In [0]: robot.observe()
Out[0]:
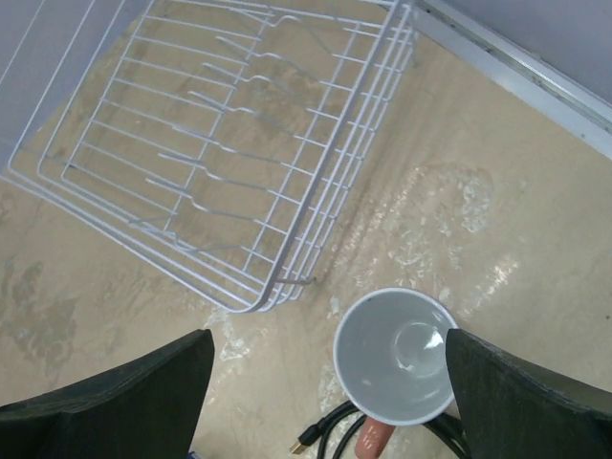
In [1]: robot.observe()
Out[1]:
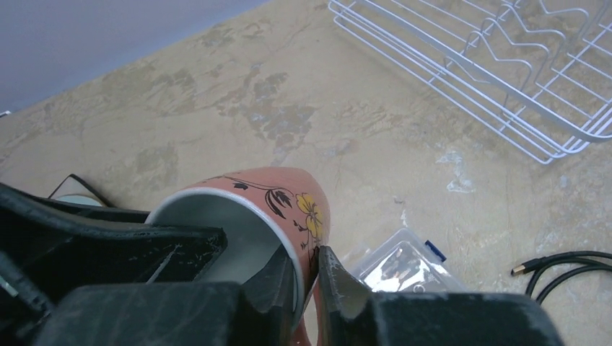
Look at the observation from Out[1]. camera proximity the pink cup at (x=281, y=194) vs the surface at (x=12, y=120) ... the pink cup at (x=281, y=194)
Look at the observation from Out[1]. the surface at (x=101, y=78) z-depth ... 23.5 inches
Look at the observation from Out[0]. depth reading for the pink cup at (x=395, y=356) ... 13.3 inches
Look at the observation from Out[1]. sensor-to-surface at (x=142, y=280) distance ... 5.4 inches
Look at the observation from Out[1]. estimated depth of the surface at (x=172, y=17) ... 22.3 inches
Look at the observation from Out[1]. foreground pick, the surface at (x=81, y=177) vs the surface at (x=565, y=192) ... the surface at (x=565, y=192)
